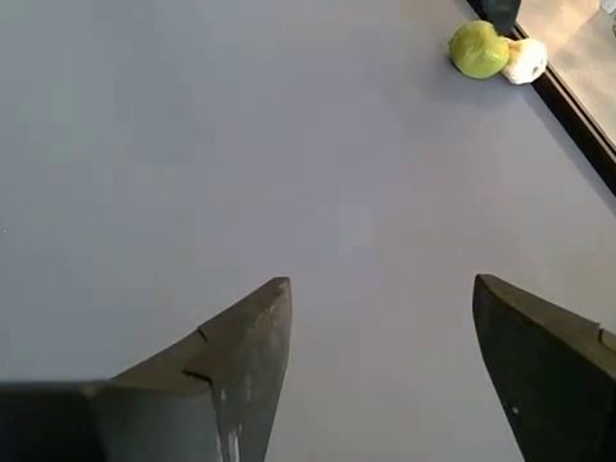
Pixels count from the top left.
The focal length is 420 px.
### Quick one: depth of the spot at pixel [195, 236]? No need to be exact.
roughly 269 mm

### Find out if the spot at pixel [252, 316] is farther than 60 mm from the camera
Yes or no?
yes

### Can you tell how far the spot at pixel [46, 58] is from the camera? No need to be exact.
roughly 301 mm

